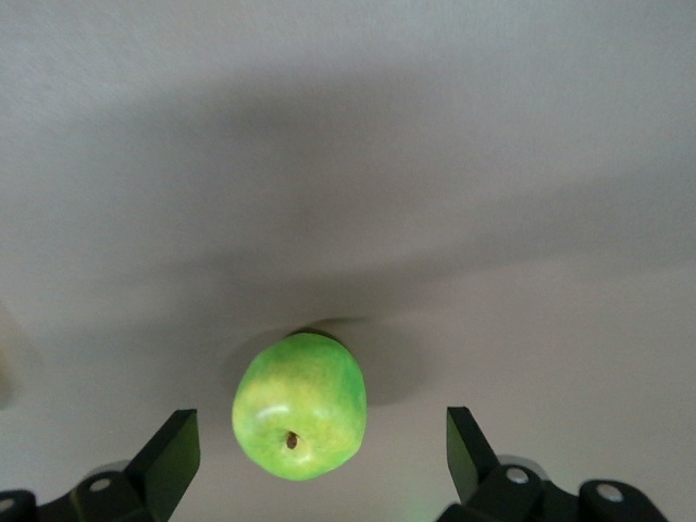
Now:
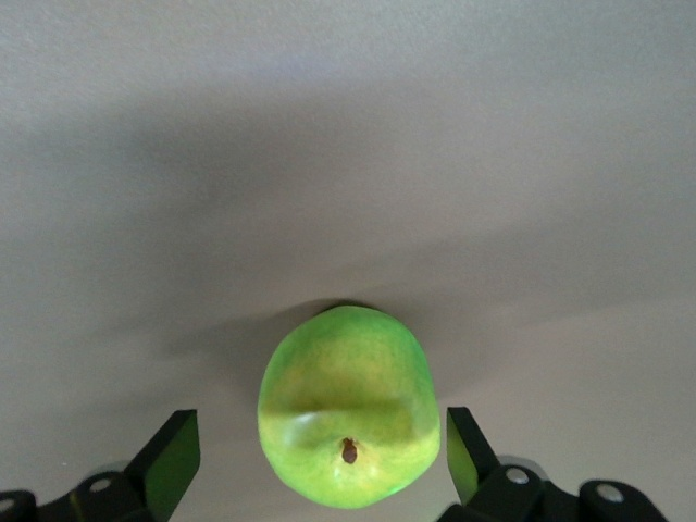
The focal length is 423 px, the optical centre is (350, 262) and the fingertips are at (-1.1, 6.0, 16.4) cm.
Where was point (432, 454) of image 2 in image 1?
[351, 446]
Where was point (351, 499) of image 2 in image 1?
[294, 474]
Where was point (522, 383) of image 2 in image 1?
[453, 395]
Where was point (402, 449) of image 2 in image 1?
[325, 442]
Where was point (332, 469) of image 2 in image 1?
[280, 451]
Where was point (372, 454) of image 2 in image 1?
[307, 443]
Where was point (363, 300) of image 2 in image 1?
[322, 329]
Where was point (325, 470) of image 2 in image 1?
[275, 452]
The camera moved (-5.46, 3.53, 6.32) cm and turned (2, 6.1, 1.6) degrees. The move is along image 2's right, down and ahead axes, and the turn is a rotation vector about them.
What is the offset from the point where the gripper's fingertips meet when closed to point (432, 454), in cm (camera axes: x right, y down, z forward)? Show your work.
In image 1: (351, 446)
Lens distortion: small
Without the rotation = (351, 446) rotated by (-2, -6.1, -1.6) degrees = (311, 465)
Shift in x = 311 - 432 = -121 px
Pixels from centre = 311 - 350 = -39 px
Depth = (focal length * move right - pixels from centre * move ahead) / shift = (423 * (-5.46) - (-39) * 6.32) / (-121) = (-2309.58 - (-246.48)) / (-121) = -2063.1 / (-121) = 17.1 cm
Right of the camera = (x - centre x) * depth / focal length = (432 - 350) * 17.1 / 423 = 3.3 cm
Down from the camera = (y - centre y) * depth / focal length = (454 - 262) * 17.1 / 423 = 7.8 cm
From the fingertips = (right, down, depth) - fingertips = (3.3, 7.8, 17.1) - (-1.1, 6.0, 16.4) = (4.4, 1.8, 0.7) cm
If I closed now, would that point be between the fingertips? no
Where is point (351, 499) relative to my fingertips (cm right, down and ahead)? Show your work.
In image 1: (294, 474)
Lens distortion: small
Without the rotation = (294, 474) rotated by (-2, -6.1, -1.6) degrees = (252, 499)
Shift in x = 252 - 351 = -99 px
Pixels from centre = 252 - 350 = -98 px
Depth = (focal length * move right - pixels from centre * move ahead) / shift = (423 * (-5.46) - (-98) * 6.32) / (-99) = (-2309.58 - (-619.36)) / (-99) = -1690.22 / (-99) = 17.1 cm
Right of the camera = (x - centre x) * depth / focal length = (351 - 350) * 17.1 / 423 = 0.0 cm
Down from the camera = (y - centre y) * depth / focal length = (499 - 262) * 17.1 / 423 = 9.6 cm
From the fingertips = (right, down, depth) - fingertips = (0.0, 9.6, 17.1) - (-1.1, 6.0, 16.4) = (1.1, 3.6, 0.7) cm
If I closed now, would that point be between the fingertips? no
